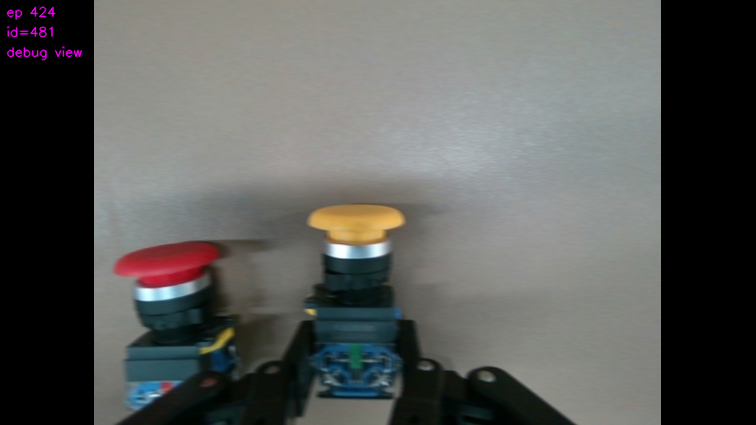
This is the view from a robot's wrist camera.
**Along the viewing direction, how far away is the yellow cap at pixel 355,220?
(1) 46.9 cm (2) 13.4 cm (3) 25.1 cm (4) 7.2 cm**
(2)

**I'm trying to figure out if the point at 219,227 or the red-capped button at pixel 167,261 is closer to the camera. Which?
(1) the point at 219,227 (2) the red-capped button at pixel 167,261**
(2)

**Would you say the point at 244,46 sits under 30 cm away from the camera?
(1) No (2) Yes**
(2)

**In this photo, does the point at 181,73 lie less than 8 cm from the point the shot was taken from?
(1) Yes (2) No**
(2)

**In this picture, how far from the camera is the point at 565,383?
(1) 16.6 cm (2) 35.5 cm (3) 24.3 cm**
(1)

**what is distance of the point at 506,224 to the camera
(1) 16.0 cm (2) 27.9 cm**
(1)

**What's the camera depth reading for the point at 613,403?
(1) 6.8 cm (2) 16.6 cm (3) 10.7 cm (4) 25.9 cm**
(2)

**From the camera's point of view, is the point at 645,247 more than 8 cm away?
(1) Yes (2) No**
(1)

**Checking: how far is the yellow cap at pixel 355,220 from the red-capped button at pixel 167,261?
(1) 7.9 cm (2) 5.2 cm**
(1)

